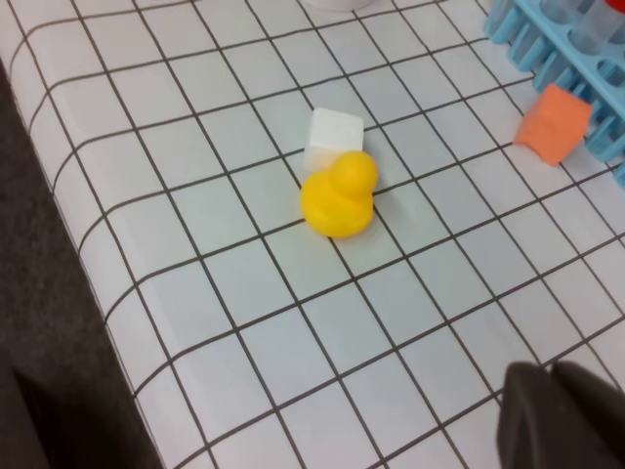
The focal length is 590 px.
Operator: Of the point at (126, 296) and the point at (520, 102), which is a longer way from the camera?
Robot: point at (520, 102)
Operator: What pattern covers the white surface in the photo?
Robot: A grid of dark lines
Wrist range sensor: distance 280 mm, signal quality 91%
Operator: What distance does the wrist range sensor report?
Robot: 280 mm
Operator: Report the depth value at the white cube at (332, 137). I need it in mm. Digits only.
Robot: 363
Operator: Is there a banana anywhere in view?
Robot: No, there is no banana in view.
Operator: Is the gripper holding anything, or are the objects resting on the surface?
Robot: The objects are resting on the surface, and the gripper isn't seen holding any of them.
